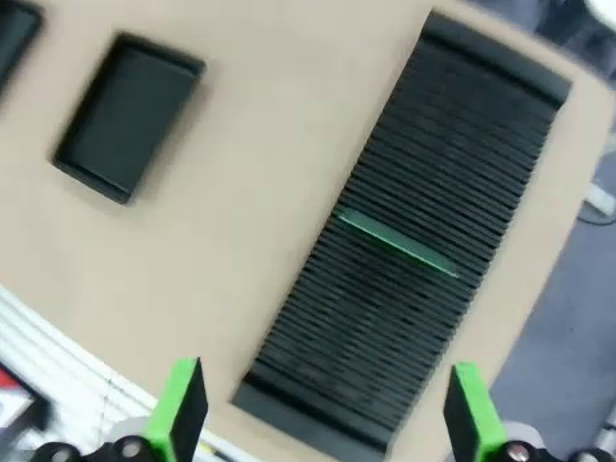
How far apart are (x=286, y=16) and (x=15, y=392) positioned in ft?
2.330

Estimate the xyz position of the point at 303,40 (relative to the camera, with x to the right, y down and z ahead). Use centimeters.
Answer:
(-0.6, -22.7, 53.9)

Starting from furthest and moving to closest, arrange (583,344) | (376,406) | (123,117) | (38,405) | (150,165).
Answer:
1. (583,344)
2. (38,405)
3. (123,117)
4. (150,165)
5. (376,406)

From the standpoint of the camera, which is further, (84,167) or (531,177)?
(84,167)

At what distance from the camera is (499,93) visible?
486 mm

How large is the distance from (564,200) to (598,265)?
1.063m

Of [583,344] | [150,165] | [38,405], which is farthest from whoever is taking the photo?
[583,344]

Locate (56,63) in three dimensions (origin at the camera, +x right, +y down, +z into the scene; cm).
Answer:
(-35.0, -23.5, 57.3)

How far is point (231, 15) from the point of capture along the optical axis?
550 millimetres

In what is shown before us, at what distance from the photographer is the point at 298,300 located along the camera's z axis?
0.495 metres

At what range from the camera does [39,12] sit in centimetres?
55.6

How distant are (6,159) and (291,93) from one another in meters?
0.408

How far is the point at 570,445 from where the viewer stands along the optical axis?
1.312m

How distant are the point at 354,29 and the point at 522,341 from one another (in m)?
1.173

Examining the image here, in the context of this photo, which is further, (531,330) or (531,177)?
(531,330)

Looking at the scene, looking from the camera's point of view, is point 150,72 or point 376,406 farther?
point 150,72

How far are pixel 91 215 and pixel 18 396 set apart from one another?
0.375 metres

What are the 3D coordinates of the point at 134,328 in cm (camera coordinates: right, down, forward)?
(-20.8, 11.5, 53.6)

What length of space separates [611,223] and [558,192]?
1.093 metres

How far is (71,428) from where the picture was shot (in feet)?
2.216

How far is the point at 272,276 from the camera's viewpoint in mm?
525

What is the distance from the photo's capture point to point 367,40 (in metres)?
0.531

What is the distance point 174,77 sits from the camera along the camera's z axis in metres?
0.550
